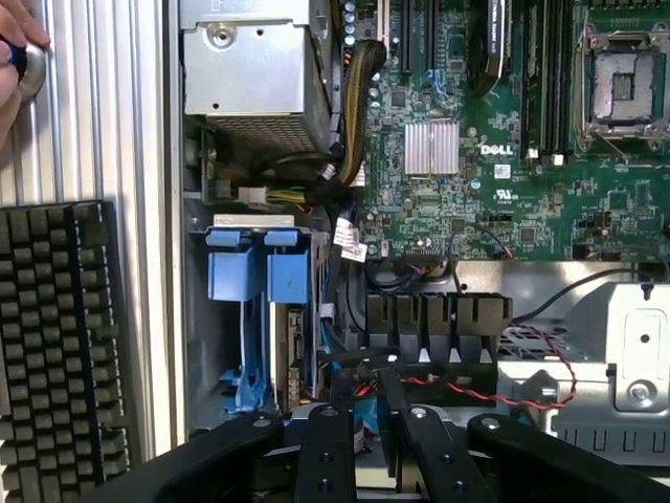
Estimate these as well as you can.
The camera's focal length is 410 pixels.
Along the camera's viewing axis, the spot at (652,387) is 27.1 centimetres out.
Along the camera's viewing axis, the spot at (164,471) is 8.1 centimetres out.
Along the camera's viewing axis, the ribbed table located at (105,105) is 38.8 centimetres out.
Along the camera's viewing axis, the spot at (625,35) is 33.2 centimetres out.
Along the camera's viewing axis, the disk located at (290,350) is 23.2 centimetres out.
